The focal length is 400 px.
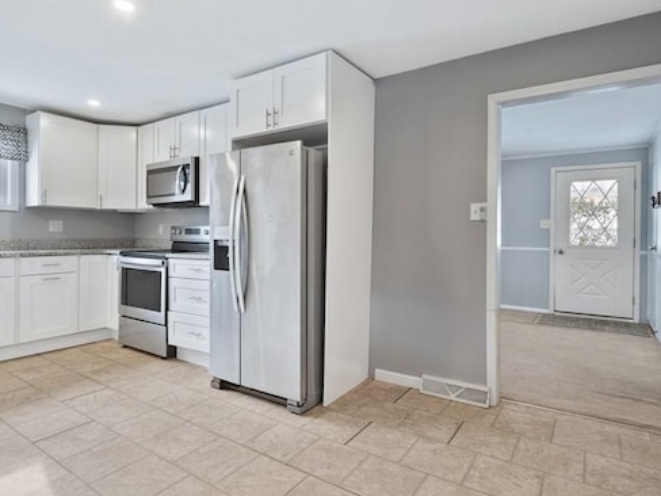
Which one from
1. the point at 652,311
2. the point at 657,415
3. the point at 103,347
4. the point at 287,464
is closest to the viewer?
the point at 287,464

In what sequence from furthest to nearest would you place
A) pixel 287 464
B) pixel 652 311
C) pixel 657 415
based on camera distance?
pixel 652 311 > pixel 657 415 > pixel 287 464

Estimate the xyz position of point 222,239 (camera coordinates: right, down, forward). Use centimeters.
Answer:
(-76, -7, 281)

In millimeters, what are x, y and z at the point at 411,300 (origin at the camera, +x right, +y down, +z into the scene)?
(583, 373, 2871)

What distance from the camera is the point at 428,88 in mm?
2779

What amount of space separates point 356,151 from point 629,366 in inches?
116

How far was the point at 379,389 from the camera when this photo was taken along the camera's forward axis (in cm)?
286

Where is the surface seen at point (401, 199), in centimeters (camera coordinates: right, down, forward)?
(52, -36, 291)

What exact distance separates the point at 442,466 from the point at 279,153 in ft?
6.38

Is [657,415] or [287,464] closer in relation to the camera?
[287,464]

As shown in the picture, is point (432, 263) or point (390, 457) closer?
point (390, 457)

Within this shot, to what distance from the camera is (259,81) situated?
9.33 feet

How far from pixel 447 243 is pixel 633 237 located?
13.0 ft

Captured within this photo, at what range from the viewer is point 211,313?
289 centimetres

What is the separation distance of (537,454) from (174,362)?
9.20ft

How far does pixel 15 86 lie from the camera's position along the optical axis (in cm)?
326

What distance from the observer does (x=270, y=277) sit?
2.59 m

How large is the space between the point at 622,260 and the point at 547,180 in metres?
1.42

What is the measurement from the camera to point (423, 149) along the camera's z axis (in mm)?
2808

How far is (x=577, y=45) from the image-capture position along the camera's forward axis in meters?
2.29

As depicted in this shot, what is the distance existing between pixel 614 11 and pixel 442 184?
1.30m

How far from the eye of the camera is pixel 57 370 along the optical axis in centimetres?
326

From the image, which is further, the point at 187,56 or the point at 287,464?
the point at 187,56
